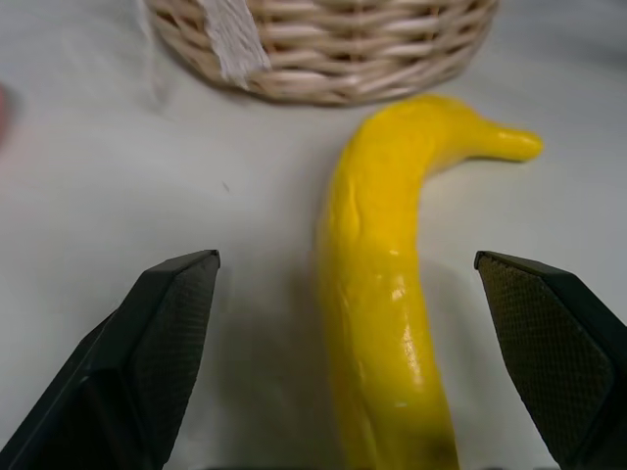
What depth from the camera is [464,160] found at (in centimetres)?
15.5

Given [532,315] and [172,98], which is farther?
[172,98]

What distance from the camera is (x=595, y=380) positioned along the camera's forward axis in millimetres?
60

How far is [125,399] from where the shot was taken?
0.06 m

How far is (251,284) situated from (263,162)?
0.06 m

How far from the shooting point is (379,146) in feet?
0.37

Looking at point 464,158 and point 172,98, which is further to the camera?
point 172,98

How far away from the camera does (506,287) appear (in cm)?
8.9

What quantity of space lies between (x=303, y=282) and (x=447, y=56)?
13.3cm

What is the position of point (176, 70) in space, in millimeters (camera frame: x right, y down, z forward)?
(-73, -88, 202)

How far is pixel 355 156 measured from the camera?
112mm

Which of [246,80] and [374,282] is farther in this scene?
[246,80]

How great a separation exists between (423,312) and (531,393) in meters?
0.03

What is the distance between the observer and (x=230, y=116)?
17.7 centimetres

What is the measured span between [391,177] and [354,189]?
0.47 inches

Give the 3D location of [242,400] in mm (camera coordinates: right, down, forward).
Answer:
(-19, 42, 99)

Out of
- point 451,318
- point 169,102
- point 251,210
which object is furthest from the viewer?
point 169,102

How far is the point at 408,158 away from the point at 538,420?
0.241ft

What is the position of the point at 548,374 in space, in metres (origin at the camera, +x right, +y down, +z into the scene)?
(0.044, 0.026, 0.072)

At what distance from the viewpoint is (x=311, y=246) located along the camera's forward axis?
0.13 metres

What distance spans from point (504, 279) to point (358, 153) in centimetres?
5.2

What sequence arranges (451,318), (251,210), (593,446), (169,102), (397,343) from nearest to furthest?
(593,446), (397,343), (451,318), (251,210), (169,102)

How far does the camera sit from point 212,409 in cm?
9.7
